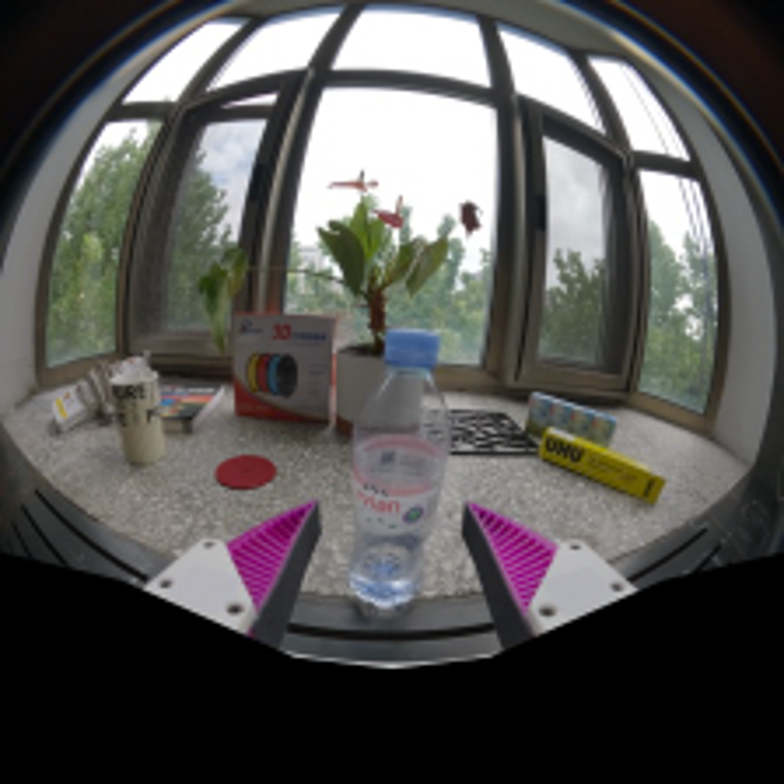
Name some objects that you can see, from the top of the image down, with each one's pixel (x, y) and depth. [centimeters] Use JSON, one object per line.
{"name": "3D printer filament box", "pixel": [281, 362], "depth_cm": 55.7}
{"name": "potted plant", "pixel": [355, 369], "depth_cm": 50.7}
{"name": "white cup", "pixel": [134, 393], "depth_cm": 30.6}
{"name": "book", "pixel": [183, 407], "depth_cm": 51.8}
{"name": "light blue tissue pack", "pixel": [544, 411], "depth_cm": 59.0}
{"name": "black patterned trivet", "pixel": [474, 432], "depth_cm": 61.0}
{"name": "clear plastic water bottle", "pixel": [400, 439], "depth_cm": 16.5}
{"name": "yellow glue box", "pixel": [600, 463], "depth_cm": 41.3}
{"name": "red round coaster", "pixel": [246, 470], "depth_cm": 38.4}

